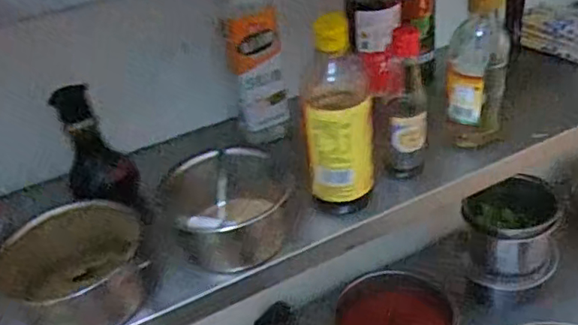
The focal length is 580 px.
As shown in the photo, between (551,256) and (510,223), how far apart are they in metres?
0.09

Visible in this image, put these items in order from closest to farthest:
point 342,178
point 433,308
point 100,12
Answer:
point 342,178, point 100,12, point 433,308

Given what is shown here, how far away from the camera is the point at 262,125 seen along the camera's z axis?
2.427 ft

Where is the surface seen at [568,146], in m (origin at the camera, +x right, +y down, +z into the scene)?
(0.540, -0.031, 1.091)

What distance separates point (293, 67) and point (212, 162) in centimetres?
16.5

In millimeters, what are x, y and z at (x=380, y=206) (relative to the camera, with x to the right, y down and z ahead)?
(107, 51, 670)

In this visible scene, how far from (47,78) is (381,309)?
22.95 inches

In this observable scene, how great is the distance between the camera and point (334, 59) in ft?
1.84

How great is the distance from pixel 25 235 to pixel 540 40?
73.1 cm

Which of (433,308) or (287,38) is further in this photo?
(433,308)

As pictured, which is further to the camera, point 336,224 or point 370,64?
point 370,64

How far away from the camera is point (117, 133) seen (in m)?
0.71

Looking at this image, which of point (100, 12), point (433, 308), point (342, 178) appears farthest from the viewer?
point (433, 308)

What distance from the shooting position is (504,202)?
3.040 feet

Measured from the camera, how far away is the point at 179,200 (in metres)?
0.62

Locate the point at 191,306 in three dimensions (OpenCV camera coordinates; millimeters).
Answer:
(-96, 143, 578)

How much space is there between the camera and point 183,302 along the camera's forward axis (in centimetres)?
57.2

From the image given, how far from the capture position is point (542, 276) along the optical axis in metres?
0.93

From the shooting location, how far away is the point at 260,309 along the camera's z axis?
99.7 cm

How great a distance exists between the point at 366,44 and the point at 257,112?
0.518 feet

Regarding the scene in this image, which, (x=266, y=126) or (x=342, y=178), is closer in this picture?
(x=342, y=178)

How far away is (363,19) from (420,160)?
188 millimetres

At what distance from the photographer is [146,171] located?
707 mm
